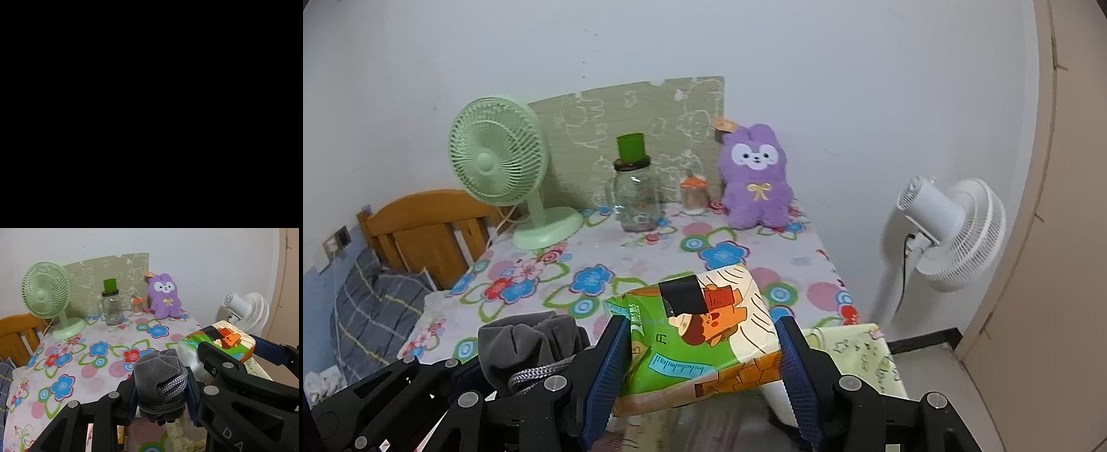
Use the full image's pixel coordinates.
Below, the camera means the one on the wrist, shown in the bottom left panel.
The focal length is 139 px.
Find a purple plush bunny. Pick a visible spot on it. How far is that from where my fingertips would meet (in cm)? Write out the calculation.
Where the fingertips would meet: pixel (161, 369), depth ≈ 13.1 cm
Purple plush bunny: pixel (164, 295), depth ≈ 57.0 cm
Forward = object depth − fingertip depth = 57.0 − 13.1 = 43.9 cm
Right of the fingertips ≈ 1.4 cm
Down from the fingertips ≈ -19.5 cm
Straight-line distance = √(forward² + right² + down²) = √(43.9² + 1.4² + (-19.5)²) = 48.1 cm
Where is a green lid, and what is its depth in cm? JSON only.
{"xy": [110, 285], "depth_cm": 47.8}
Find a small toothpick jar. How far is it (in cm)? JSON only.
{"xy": [137, 305], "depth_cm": 59.9}
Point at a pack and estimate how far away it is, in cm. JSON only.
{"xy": [223, 340], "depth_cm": 13.0}
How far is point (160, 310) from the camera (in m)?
0.572
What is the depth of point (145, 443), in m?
0.190
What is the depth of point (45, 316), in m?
0.373
